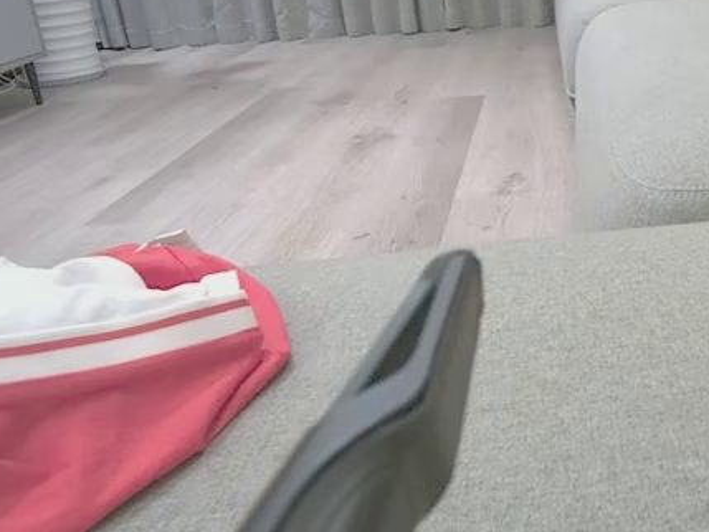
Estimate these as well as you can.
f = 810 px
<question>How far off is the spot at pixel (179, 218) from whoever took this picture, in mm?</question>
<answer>1792 mm</answer>
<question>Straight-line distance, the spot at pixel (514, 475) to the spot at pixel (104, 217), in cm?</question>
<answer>167.7 cm</answer>
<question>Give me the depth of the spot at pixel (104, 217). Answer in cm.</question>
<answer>186.3 cm</answer>
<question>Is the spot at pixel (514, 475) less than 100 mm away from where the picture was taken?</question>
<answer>No</answer>
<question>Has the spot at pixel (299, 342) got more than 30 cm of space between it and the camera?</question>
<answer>Yes</answer>
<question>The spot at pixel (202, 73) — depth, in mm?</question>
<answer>3233 mm</answer>
